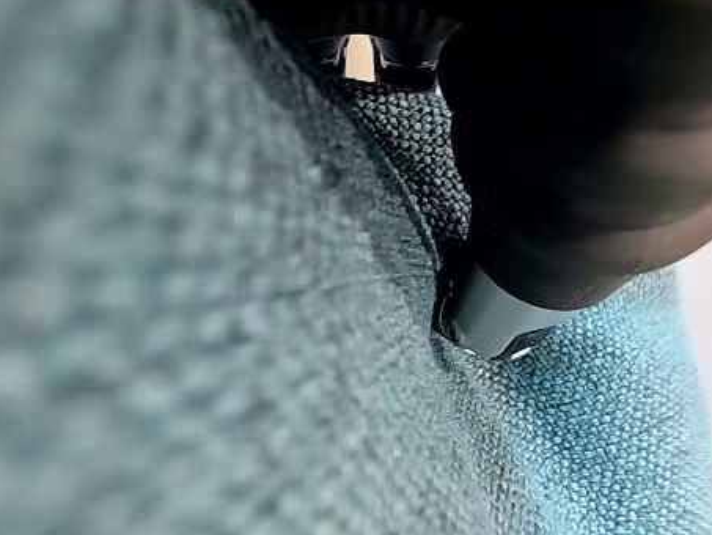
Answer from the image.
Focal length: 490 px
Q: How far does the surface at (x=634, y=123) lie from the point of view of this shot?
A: 5.5 centimetres.
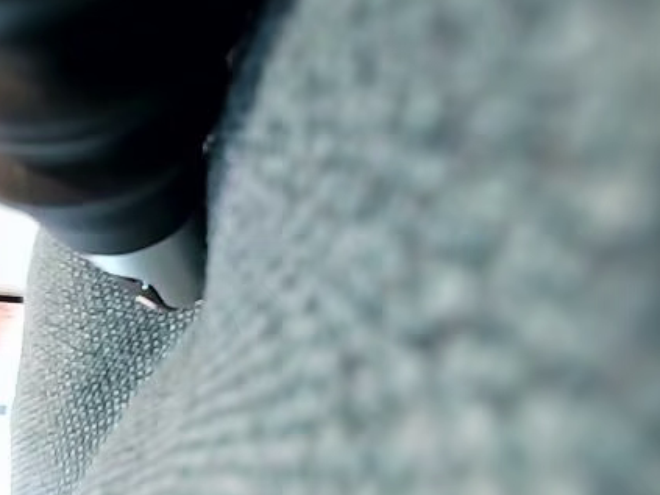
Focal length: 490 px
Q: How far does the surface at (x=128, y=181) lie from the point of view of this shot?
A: 7.0 centimetres.
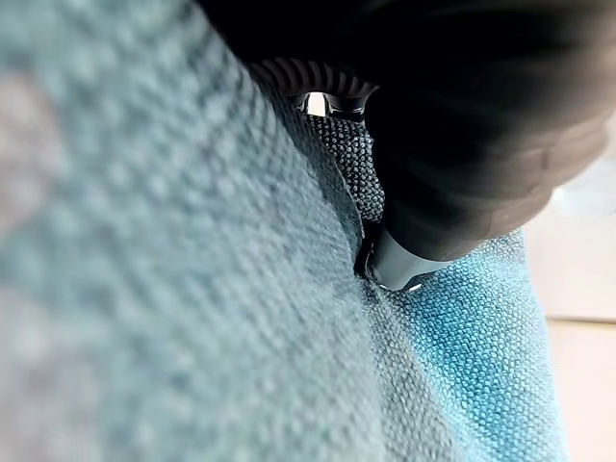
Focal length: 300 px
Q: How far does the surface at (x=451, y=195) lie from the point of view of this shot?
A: 6.3 centimetres.
